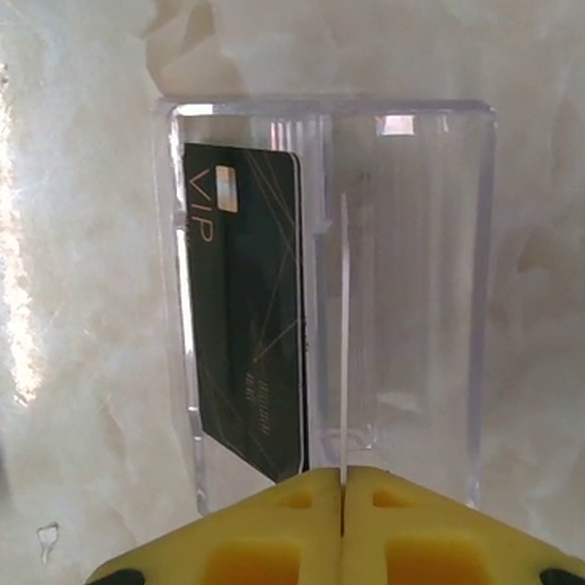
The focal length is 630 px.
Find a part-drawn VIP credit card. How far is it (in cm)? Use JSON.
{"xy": [241, 190], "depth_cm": 15.2}
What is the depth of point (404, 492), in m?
0.08
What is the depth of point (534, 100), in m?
0.18
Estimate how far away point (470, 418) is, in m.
0.20
